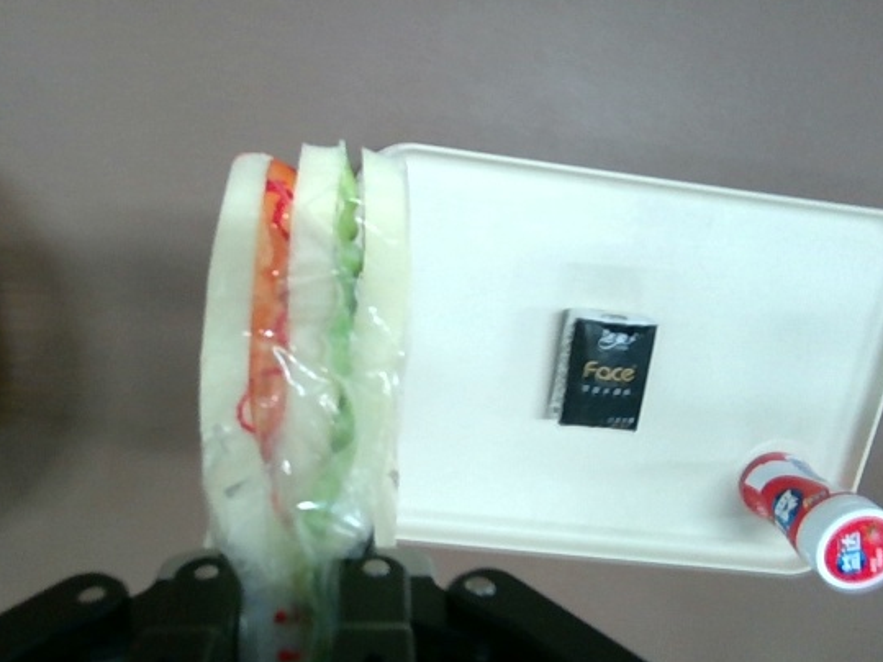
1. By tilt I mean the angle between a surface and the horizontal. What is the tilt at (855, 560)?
2 deg
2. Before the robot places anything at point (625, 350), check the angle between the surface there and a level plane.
3 deg
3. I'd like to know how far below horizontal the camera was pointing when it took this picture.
74 deg
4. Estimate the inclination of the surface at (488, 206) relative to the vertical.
89 deg
